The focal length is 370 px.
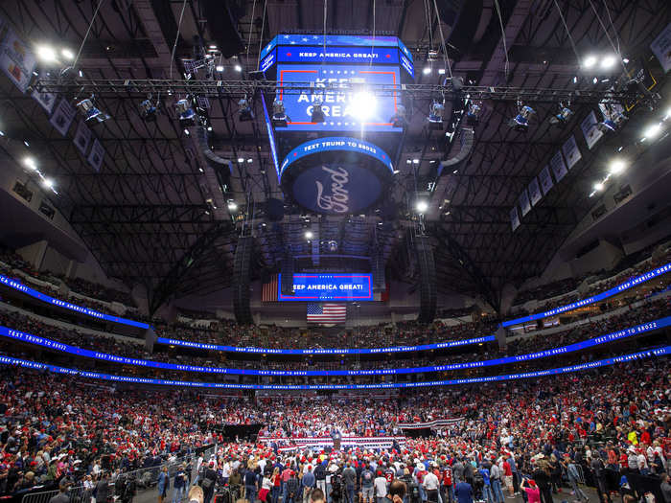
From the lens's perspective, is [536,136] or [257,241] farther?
[257,241]

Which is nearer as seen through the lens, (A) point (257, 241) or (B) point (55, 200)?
(B) point (55, 200)

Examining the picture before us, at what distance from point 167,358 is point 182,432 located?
10.1 m

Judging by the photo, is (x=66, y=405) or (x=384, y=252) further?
(x=384, y=252)

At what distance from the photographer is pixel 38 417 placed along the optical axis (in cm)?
1703

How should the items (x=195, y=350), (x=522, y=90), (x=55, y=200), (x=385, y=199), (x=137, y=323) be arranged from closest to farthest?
(x=522, y=90)
(x=385, y=199)
(x=55, y=200)
(x=137, y=323)
(x=195, y=350)

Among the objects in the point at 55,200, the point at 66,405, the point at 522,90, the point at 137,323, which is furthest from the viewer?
the point at 137,323

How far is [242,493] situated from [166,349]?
33.1 m

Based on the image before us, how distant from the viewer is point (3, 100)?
18500 mm

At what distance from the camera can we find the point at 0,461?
11.2 m

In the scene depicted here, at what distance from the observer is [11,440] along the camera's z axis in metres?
12.8

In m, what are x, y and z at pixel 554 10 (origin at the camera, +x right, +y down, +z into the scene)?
(8.37, -9.23, 14.14)

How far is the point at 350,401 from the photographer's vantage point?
39.6 metres

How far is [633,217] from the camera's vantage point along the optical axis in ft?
88.5

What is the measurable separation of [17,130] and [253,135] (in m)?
13.2

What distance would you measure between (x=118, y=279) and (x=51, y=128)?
19.1m

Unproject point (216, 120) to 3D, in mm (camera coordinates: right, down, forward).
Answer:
(-6281, -6911, 19469)

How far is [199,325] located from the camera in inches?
1726

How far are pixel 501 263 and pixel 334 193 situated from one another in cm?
2878

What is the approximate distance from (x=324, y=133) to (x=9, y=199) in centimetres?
2208

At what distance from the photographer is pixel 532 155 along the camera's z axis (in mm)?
23094

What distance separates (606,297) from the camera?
26281 mm

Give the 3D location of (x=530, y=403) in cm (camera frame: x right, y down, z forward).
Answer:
(1433, 1120, 2717)
